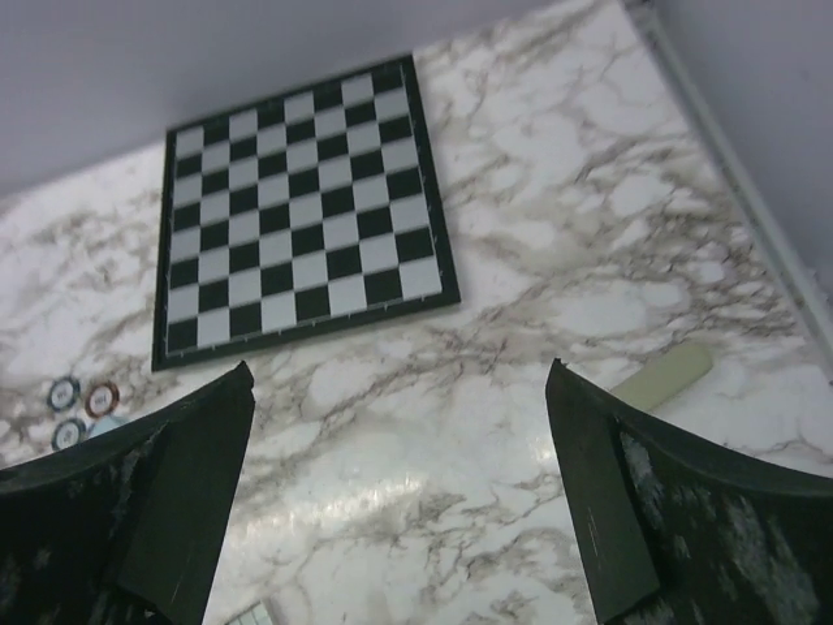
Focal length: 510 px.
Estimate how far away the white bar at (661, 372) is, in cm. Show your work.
Physical span: about 2.9 cm
Opposite edges: (652, 359), (676, 393)
Span in pixels = sqrt((676 - 652)^2 + (393 - 359)^2) = 42 px
Depth = focal length * physical span / span in pixels = 510 * 2.9 / 42 = 35.2 cm
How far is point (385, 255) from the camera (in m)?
0.491
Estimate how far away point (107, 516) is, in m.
0.080
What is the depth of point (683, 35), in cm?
53.6
